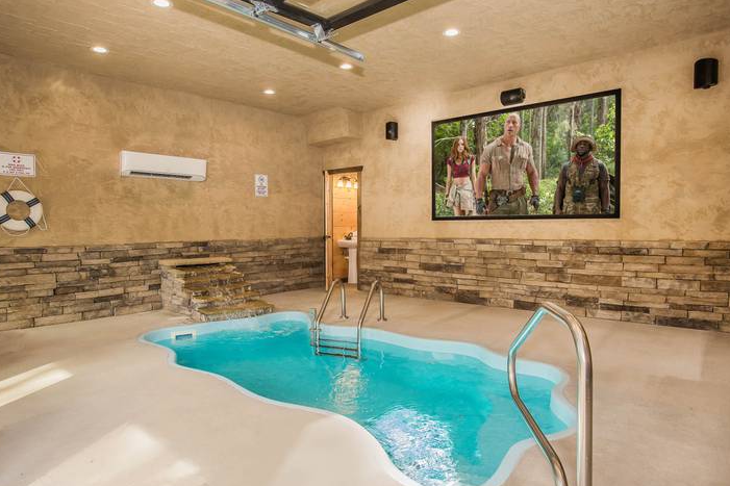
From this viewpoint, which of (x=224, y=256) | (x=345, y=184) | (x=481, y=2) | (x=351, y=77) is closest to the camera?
(x=481, y=2)

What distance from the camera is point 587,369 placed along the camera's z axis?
144cm

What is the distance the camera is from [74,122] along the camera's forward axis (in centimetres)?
519

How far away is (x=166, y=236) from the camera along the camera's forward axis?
6.01 metres

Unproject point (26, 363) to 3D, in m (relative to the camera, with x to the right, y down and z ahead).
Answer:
(-2.76, 0.98, 3.58)

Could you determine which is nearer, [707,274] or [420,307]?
[707,274]

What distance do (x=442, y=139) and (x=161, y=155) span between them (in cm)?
383

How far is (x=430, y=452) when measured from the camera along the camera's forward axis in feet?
8.80

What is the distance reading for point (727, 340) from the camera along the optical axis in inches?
163

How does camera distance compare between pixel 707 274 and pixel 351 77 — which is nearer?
pixel 707 274

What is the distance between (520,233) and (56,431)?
16.6 ft

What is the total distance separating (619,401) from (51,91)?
6.23 meters

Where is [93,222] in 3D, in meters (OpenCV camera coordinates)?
(-3.28, -0.25, 5.34)

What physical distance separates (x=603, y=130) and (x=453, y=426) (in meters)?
3.85

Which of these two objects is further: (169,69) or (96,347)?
(169,69)

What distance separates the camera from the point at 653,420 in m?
2.50

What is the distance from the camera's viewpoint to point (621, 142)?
16.3ft

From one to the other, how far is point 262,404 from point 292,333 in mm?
2475

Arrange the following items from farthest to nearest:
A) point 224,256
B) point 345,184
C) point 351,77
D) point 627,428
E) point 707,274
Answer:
point 345,184, point 224,256, point 351,77, point 707,274, point 627,428

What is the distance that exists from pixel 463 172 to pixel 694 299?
2988 millimetres

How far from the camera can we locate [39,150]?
16.2ft

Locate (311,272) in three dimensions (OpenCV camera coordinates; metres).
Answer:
(-0.94, 0.52, 7.85)

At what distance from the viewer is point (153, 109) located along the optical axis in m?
5.85
